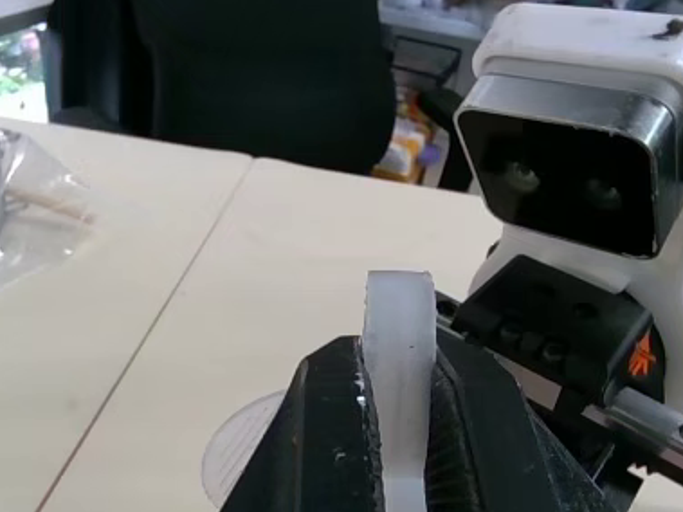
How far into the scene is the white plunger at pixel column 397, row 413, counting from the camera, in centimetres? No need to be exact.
Approximately 9 centimetres.

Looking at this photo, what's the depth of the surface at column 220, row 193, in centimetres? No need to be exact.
It's about 59 centimetres away.

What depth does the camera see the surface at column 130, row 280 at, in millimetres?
That's 463 millimetres.

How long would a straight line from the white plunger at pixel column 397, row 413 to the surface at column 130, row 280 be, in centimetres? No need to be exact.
40 centimetres

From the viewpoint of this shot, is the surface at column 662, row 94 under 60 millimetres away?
No

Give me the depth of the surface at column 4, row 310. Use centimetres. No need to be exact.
About 42 centimetres from the camera.

